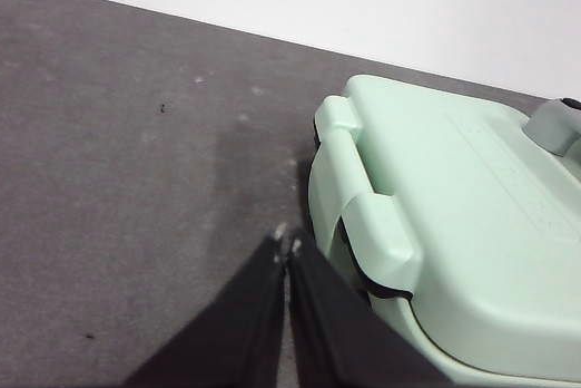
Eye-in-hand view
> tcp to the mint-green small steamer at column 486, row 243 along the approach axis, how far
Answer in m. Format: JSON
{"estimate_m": 0.104}
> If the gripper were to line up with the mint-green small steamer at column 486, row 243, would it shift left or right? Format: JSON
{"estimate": "right"}
